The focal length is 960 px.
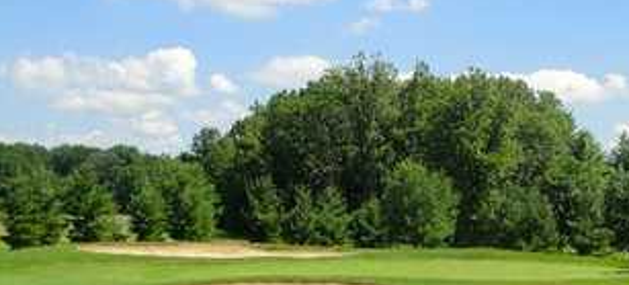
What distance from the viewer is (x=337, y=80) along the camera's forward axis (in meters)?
73.0

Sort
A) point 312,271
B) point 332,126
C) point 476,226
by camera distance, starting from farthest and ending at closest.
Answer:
point 332,126
point 476,226
point 312,271

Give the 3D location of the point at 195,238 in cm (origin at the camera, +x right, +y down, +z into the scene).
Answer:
(-821, 671, 6839)

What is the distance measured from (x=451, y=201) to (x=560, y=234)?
7609mm

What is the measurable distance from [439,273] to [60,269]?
13.0m

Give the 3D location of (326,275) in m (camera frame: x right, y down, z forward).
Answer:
(0.38, 3.89, 28.27)

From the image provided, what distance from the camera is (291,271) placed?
100.0 feet

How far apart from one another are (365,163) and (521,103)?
1271 cm

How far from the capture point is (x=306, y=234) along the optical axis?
2503 inches

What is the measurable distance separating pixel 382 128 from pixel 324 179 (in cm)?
602

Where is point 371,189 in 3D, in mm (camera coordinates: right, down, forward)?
(4351, 3553, 72507)

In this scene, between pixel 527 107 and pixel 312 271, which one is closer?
pixel 312 271

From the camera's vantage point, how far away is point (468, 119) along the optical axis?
220 ft

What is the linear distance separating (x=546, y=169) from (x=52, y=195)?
111ft

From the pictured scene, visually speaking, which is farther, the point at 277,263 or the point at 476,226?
the point at 476,226

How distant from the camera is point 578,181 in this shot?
210ft

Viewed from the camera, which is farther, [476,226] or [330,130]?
[330,130]

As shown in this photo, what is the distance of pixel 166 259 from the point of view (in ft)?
122

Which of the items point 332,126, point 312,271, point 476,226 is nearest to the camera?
point 312,271

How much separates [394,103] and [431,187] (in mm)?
15552

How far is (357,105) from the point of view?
72859 mm

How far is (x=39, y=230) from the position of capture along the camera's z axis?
6300 centimetres

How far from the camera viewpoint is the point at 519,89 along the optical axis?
7846 cm
